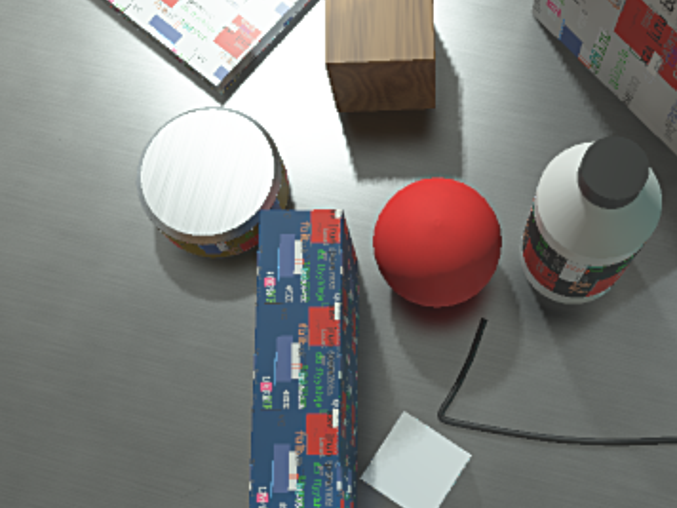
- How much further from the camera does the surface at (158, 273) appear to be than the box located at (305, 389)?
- 13 cm
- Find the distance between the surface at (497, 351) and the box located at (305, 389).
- 14 cm
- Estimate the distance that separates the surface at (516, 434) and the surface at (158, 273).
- 23 cm
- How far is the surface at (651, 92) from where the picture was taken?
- 51 cm
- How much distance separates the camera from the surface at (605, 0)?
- 49 cm
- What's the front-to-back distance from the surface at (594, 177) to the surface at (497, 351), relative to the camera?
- 12 cm
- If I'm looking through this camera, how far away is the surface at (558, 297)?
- 51 cm
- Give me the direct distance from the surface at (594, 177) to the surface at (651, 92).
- 14 cm
